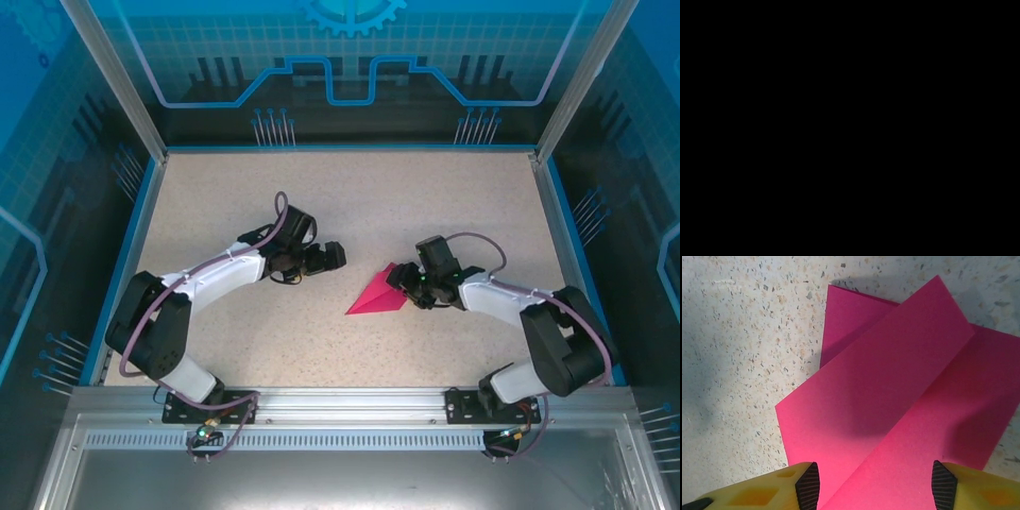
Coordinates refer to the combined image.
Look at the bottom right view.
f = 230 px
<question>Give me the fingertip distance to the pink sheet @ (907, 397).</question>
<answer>1.3 in.</answer>
